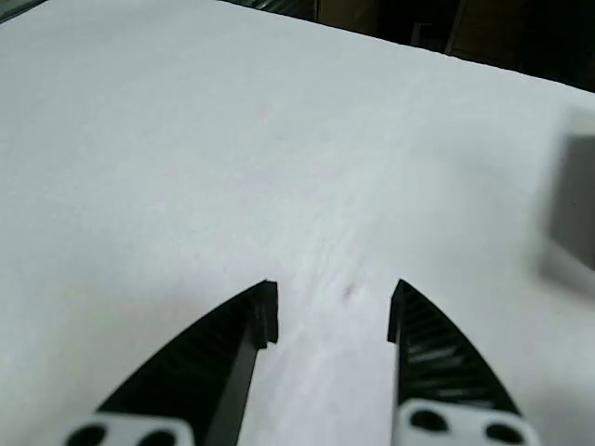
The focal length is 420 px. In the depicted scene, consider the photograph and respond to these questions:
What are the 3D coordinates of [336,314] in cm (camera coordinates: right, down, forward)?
(1.9, 4.6, 20.8)

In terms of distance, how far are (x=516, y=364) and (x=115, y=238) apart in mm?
213

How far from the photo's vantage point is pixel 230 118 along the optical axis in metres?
0.31

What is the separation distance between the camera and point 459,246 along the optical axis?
9.52 inches

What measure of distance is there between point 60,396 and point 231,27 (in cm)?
35.7

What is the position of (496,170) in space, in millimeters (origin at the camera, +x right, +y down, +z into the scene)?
(139, -36, 292)

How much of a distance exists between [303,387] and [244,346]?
0.290ft

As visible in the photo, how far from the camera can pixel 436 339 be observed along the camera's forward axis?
0.10 meters

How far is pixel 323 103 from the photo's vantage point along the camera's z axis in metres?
0.33

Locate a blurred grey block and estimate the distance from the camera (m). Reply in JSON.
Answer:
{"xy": [572, 199], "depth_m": 0.275}

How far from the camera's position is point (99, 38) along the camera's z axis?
1.250ft

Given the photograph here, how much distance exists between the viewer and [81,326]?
0.20m

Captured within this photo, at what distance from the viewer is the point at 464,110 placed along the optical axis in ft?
1.12

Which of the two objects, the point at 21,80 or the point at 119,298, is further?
the point at 21,80

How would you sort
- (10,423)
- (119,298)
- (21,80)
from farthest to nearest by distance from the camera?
(21,80)
(119,298)
(10,423)

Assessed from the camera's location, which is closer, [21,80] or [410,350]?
[410,350]

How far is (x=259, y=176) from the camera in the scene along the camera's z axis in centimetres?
27.1

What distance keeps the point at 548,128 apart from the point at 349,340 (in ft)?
0.83
